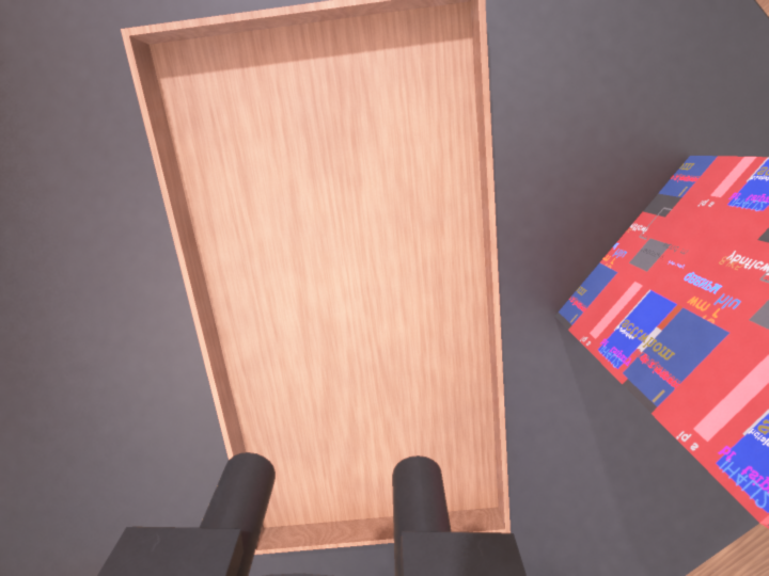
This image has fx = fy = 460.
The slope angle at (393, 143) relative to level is 0°.
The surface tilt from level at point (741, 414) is 90°.
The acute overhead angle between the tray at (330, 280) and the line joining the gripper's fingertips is 82°.
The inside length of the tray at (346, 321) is 28 centimetres.
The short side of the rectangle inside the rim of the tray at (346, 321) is 15 centimetres.
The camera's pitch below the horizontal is 73°.
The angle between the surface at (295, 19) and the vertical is 1°.
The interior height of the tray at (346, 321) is 2 centimetres.
